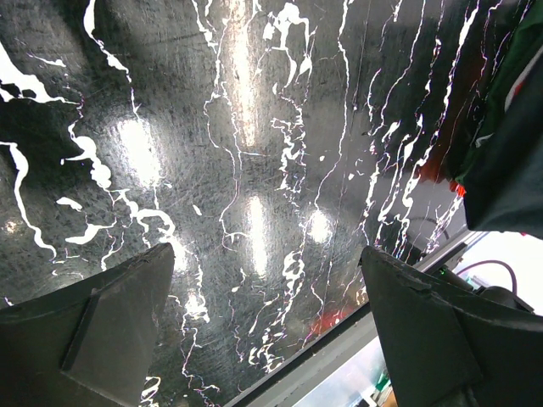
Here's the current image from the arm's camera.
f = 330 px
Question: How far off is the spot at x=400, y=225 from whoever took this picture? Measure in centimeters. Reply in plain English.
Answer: The estimated depth of the spot at x=400, y=225 from the camera is 41.1cm.

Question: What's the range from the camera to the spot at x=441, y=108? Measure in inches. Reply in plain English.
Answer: The camera sees the spot at x=441, y=108 at a depth of 12.5in.

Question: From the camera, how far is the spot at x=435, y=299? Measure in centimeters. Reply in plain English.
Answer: The spot at x=435, y=299 lies at roughly 8.7cm from the camera.

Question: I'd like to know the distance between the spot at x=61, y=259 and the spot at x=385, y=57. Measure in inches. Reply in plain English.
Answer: The distance from the spot at x=61, y=259 to the spot at x=385, y=57 is 9.4in.

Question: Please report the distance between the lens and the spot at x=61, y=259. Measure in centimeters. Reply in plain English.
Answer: Looking through the camera, the spot at x=61, y=259 is about 16.6cm away.

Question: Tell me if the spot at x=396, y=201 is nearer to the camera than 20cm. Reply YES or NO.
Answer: NO.

